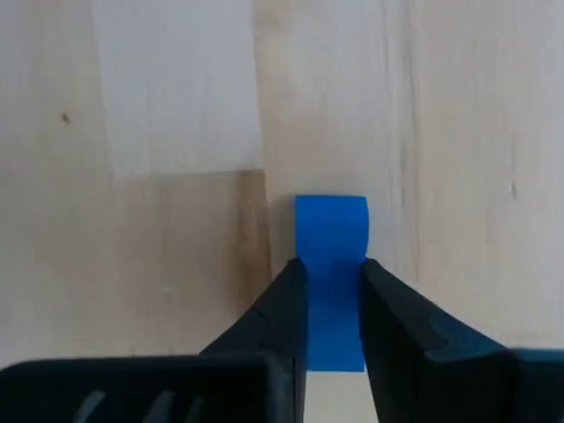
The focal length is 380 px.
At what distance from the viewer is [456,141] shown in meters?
0.107

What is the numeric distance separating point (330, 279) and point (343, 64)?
0.058 metres

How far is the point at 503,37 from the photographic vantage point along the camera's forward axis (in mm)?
103

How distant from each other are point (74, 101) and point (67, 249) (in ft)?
0.136

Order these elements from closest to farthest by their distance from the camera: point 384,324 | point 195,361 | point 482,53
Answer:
point 195,361 → point 384,324 → point 482,53

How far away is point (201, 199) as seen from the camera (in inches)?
4.31

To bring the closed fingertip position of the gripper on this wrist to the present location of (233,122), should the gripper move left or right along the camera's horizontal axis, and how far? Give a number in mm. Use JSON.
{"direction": "left", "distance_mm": 29}

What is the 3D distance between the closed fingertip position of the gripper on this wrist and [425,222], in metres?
0.031

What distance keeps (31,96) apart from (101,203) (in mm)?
34

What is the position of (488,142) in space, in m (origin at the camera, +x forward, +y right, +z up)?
(0.107, 0.059, 0.020)

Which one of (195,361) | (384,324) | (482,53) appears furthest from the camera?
(482,53)

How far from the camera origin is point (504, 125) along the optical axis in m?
0.106

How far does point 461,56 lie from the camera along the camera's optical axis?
10.4cm

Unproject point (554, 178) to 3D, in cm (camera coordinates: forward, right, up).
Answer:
(10.8, 8.0, 1.0)

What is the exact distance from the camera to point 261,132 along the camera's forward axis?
107 mm

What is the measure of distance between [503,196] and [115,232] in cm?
11.3

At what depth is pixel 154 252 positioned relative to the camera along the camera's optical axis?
112 millimetres

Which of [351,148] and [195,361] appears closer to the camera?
[195,361]

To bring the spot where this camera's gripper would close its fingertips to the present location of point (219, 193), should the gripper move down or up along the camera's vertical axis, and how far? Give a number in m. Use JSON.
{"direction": "up", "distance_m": 0.024}

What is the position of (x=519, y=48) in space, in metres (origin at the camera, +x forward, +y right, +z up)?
(0.103, 0.067, 0.046)

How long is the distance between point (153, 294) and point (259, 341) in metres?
0.060

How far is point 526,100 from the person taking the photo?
0.105 m

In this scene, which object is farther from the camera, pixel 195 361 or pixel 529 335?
pixel 529 335

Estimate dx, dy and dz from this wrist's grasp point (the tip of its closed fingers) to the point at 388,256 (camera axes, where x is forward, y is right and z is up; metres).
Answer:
(0.003, 0.016, 0.005)

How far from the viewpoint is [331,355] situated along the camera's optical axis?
0.315 feet

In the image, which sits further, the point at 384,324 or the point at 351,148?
the point at 351,148

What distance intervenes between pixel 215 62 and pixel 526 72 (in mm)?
87
